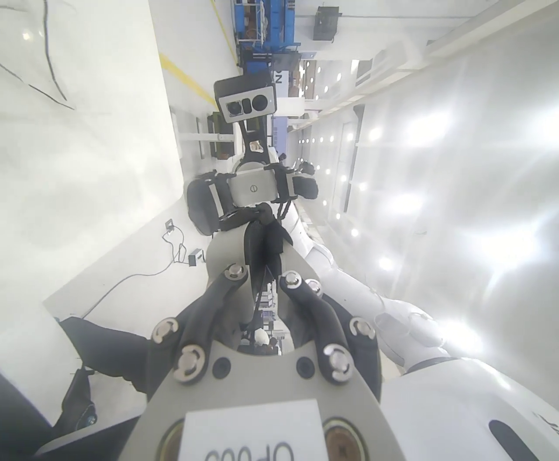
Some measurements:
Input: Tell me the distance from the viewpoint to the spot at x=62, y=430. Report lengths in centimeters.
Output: About 49.2 centimeters.
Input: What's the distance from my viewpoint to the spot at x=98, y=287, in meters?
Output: Around 1.034 meters.
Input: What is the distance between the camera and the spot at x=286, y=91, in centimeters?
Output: I'd estimate 543.2 centimeters.
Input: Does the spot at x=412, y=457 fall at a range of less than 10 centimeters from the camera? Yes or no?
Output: No.
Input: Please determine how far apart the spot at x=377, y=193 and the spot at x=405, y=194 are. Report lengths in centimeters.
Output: Roughly 76.5 centimeters in a straight line.
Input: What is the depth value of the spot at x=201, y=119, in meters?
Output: About 2.548 meters from the camera.
